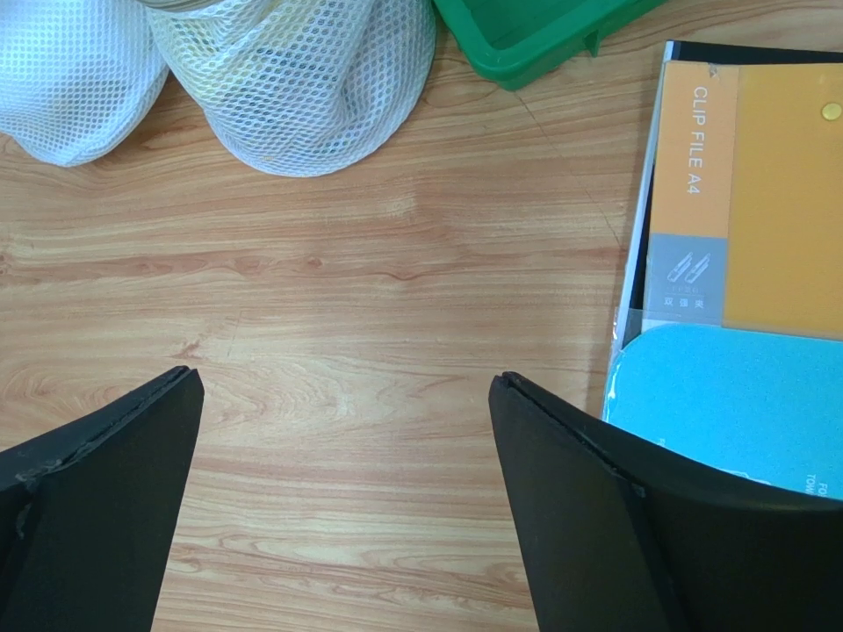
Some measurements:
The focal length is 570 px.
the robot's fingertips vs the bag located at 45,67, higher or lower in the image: Lower
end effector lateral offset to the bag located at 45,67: Left 18.3 cm
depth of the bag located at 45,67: 34.3 cm
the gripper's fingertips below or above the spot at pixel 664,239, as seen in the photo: Below
